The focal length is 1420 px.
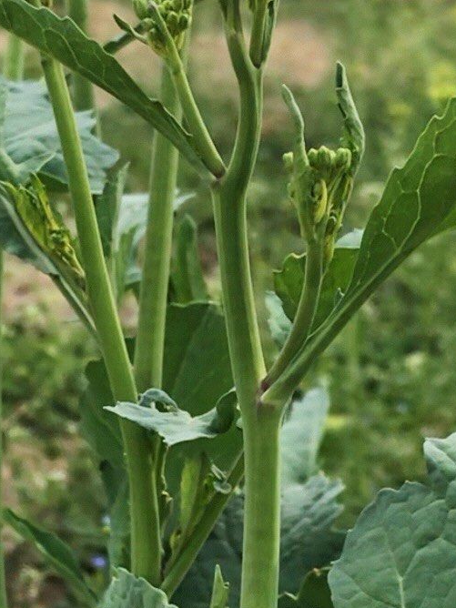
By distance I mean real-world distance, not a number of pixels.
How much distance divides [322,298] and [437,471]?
5.6 inches

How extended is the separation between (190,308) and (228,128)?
4002mm

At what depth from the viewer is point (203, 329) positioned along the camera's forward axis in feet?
3.41

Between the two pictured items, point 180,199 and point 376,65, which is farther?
point 376,65

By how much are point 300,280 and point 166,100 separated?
172mm

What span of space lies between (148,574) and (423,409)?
73.4 inches

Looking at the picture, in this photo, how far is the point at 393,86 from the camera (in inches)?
202

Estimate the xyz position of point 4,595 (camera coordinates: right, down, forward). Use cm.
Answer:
(-16, 21, 101)

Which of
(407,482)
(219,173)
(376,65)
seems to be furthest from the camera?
(376,65)

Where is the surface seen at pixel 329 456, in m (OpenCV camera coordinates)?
(0.19, 0.28, 2.59)

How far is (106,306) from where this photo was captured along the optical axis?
2.84 feet

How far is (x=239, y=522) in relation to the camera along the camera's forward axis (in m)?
1.09

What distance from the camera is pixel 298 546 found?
1.09 meters

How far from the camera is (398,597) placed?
911mm

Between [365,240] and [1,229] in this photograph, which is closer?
[365,240]

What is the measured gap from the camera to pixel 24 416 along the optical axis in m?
2.93

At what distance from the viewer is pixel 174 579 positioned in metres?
0.91

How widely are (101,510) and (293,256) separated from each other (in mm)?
1744

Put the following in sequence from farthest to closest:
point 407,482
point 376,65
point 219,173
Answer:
1. point 376,65
2. point 407,482
3. point 219,173

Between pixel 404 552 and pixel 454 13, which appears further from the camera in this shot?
pixel 454 13

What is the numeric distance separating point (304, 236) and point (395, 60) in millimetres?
4754

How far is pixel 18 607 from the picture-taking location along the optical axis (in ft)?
7.47

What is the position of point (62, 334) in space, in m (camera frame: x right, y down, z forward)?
(-0.33, 0.06, 2.81)
